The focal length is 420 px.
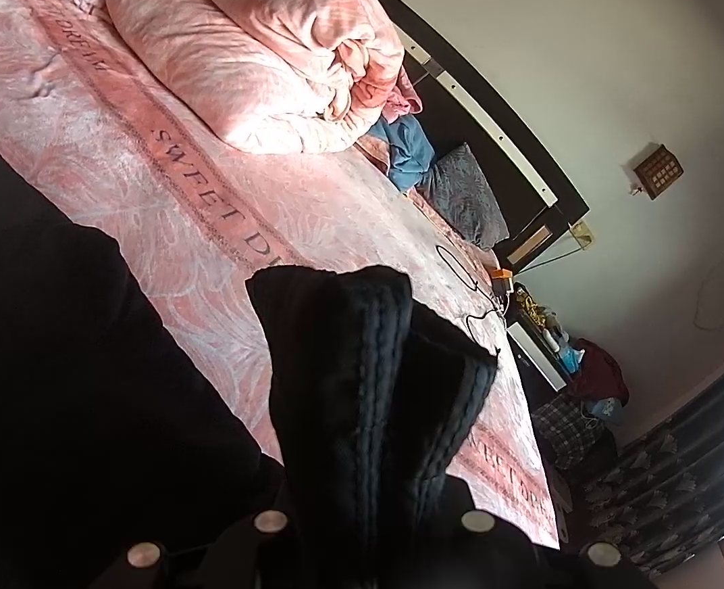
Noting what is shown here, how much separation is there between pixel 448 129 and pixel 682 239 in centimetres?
143.3

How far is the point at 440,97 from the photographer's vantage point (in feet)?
5.533

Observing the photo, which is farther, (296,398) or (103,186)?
(103,186)

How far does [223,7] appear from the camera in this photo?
23.39 inches

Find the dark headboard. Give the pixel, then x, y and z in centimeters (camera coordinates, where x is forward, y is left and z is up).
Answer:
[504, 122], at (172.1, -64.3, 80.3)

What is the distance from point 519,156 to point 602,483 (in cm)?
202.0

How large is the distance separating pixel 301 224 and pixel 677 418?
2636 mm

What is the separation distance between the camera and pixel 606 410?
1.834 metres

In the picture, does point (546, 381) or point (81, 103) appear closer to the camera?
point (81, 103)

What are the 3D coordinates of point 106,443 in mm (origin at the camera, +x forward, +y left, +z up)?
(194, 148, -81)

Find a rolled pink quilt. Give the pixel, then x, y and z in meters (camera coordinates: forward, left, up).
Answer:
(261, 47), at (0.629, 0.177, 0.441)

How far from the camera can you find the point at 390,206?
46.14 inches

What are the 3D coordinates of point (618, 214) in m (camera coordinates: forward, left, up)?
(1.816, -1.299, 0.448)

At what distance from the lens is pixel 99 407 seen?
0.205 metres

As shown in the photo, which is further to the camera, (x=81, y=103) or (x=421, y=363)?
(x=81, y=103)

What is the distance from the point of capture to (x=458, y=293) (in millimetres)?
1103

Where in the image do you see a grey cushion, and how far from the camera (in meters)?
(464, 189), 1.641 meters

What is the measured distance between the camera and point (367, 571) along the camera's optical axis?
69 mm

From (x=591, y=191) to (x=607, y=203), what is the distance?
113 millimetres

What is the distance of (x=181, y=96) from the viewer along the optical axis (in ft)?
1.994

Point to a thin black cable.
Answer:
[474,318]
